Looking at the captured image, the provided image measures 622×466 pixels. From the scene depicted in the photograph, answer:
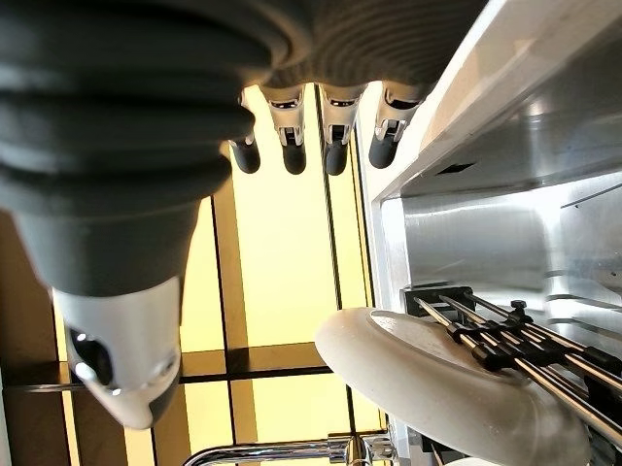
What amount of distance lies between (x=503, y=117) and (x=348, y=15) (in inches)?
4.67

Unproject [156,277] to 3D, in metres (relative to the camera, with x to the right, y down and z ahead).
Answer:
(-0.027, 0.006, 0.061)

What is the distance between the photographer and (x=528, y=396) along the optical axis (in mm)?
158

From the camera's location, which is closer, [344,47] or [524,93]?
[344,47]

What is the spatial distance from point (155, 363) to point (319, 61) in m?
0.081

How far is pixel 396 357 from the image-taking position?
0.178 metres

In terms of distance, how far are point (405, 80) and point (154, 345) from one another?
0.095 m

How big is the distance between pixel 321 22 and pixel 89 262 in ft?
0.209

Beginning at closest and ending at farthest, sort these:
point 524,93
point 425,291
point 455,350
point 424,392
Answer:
point 524,93
point 424,392
point 455,350
point 425,291

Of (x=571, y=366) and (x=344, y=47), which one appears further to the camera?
(x=571, y=366)

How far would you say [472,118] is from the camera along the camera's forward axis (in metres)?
0.147

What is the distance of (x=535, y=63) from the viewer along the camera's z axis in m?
0.099

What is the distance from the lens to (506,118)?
0.145 meters

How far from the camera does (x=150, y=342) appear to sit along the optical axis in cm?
6.6

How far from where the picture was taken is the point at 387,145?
0.141 meters

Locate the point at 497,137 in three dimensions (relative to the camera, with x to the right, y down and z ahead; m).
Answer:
(0.114, -0.063, 0.175)

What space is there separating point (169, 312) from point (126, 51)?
0.156 feet

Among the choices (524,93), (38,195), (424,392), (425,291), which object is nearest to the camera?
(38,195)

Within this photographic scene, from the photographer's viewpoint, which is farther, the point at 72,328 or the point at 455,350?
the point at 455,350

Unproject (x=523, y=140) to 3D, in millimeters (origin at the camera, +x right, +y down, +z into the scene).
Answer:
(135, -64, 183)

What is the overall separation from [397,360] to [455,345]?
92 millimetres

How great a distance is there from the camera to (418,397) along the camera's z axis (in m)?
0.158

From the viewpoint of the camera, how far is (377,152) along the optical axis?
14.9 centimetres
